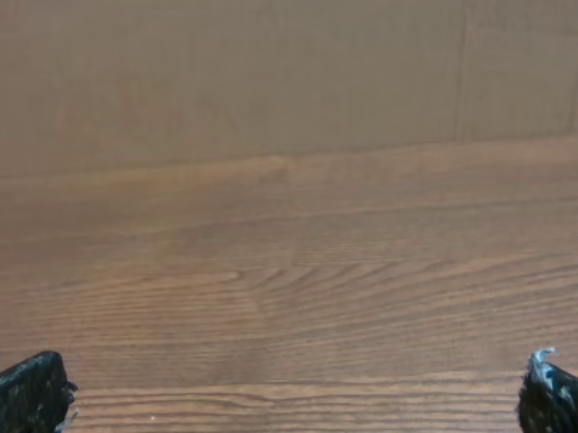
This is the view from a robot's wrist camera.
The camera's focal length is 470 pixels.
Depth comparison between pixel 93,110 and pixel 422,183: which is farther?

pixel 93,110

Which is closest to the camera between pixel 248,305 and pixel 474,135?

pixel 248,305

Judge whether pixel 387,343 lies more than 21cm away from the camera. Reply YES or NO.

YES

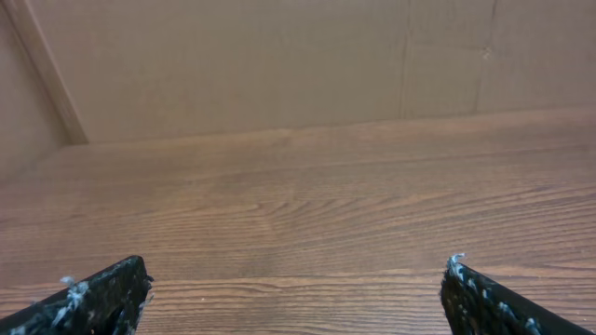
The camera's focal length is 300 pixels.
Depth comparison between pixel 387,281 and pixel 78,211: which is farther?

pixel 78,211

Which is closest to the camera between pixel 307,19 and pixel 413,209?

pixel 413,209

Judge whether pixel 557,312 lies more than 58cm away from the camera. Reply YES or NO.

NO

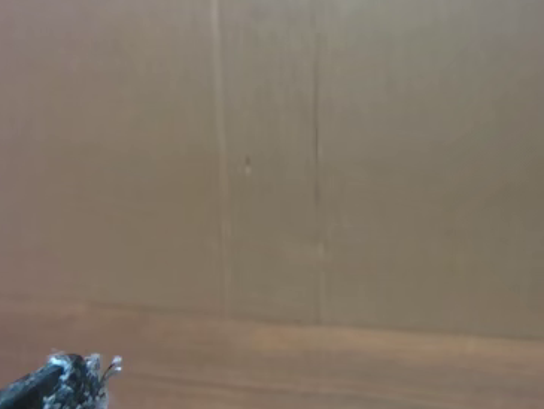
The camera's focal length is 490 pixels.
Depth comparison between pixel 64,232 and pixel 216,76: which is farther?

pixel 64,232

Which is closest to the camera between pixel 106,350 and pixel 243,385?

pixel 243,385

Judge whether pixel 306,296 lies more than 43cm away from the camera. Reply YES or NO.

YES

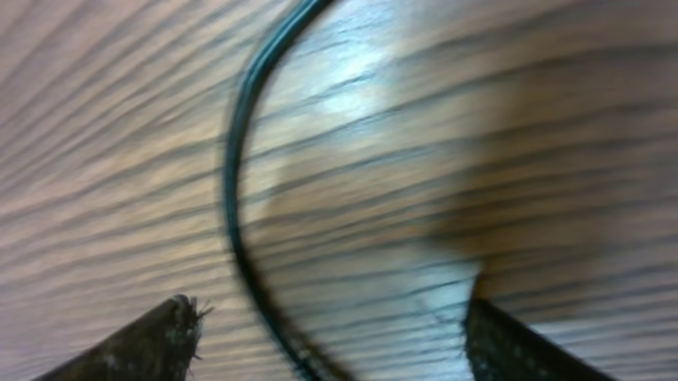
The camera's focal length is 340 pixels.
Depth comparison between pixel 135,252 and pixel 565,273: which is farther?

pixel 135,252

Which is closest to the camera between pixel 43,219 and pixel 578,132?

pixel 578,132

Judge whether pixel 525,269 lies more than 5cm away from the camera. Reply YES or NO.

YES

